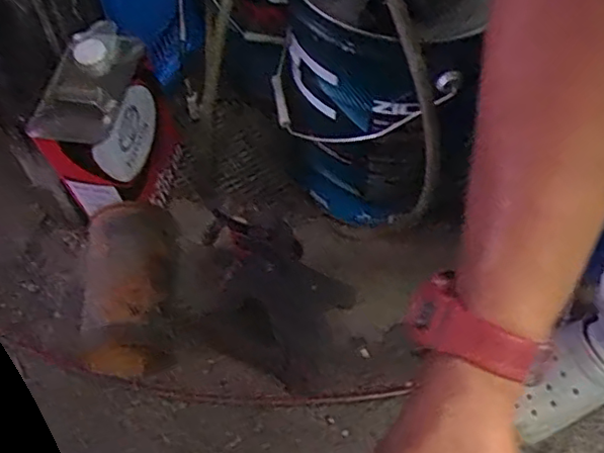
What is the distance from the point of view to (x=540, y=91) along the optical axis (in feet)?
0.93

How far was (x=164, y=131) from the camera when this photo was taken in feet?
3.21

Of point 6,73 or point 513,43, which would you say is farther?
point 6,73

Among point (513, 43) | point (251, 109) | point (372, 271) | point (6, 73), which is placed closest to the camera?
point (513, 43)

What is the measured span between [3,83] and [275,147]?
422 millimetres

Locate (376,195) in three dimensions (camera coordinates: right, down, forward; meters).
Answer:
(0.107, -0.044, 0.890)

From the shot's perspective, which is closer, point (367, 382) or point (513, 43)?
point (513, 43)

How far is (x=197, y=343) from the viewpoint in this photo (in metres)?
0.85

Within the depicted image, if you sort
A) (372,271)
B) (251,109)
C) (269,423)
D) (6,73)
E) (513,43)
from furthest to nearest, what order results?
(251,109), (372,271), (269,423), (6,73), (513,43)

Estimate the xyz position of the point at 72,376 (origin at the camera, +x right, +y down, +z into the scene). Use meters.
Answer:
(-0.302, 0.198, 0.823)

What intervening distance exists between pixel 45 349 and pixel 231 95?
485 millimetres

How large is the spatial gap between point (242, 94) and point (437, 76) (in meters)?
0.43

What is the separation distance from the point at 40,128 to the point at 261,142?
1.221 feet

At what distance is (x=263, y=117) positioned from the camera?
1055mm

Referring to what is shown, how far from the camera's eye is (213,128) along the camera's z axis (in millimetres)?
1043

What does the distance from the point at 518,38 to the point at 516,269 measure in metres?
0.11

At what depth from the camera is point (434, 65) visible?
66.9 centimetres

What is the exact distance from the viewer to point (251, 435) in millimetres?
812

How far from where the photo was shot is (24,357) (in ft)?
2.77

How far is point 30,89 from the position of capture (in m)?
0.77

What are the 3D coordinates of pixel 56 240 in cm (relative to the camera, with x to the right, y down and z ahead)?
(-37.5, 2.1, 95.3)

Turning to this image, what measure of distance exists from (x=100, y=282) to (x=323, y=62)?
1.340ft

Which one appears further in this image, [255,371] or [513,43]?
[255,371]
